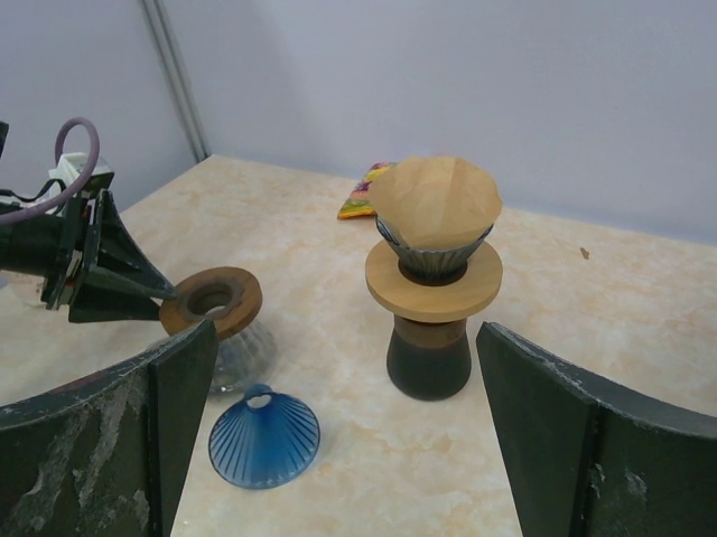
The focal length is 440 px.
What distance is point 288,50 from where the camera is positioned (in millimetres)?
738

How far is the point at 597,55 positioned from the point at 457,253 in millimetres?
398

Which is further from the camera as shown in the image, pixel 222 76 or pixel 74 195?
pixel 222 76

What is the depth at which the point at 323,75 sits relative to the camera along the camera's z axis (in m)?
0.738

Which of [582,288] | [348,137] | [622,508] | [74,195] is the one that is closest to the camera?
[622,508]

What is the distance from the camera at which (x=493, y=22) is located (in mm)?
571

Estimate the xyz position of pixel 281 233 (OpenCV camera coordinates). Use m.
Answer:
(-0.123, -0.062, 0.704)

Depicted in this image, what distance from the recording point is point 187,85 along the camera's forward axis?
887mm

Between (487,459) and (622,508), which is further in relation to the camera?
(487,459)

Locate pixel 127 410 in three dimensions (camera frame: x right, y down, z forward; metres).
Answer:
(-0.047, 0.028, 0.089)

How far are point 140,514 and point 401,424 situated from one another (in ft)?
1.181

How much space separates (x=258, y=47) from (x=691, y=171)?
692 mm

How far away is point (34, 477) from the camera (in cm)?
6.3

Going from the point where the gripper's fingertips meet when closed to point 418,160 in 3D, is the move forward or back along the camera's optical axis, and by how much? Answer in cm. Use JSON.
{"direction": "forward", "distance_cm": 23.6}

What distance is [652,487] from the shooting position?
6.4 cm

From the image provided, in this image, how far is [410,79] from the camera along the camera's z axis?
0.671 meters

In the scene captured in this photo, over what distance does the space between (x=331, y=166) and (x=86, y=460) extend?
0.809 metres

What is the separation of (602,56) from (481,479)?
514 millimetres

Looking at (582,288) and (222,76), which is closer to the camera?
(582,288)

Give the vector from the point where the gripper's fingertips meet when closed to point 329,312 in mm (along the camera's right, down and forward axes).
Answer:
(-32, 31, 408)

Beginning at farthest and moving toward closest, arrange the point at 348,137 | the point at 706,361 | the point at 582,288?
the point at 348,137 → the point at 582,288 → the point at 706,361

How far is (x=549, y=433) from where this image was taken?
0.319ft

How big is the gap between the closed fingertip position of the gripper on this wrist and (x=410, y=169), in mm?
262

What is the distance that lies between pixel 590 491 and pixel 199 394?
10.4 cm

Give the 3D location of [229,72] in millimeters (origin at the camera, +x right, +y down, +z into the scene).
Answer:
(-244, -378, 823)

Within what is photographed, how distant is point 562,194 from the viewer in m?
0.669

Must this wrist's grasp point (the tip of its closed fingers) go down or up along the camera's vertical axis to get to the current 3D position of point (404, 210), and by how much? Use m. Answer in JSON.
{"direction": "up", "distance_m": 0.069}
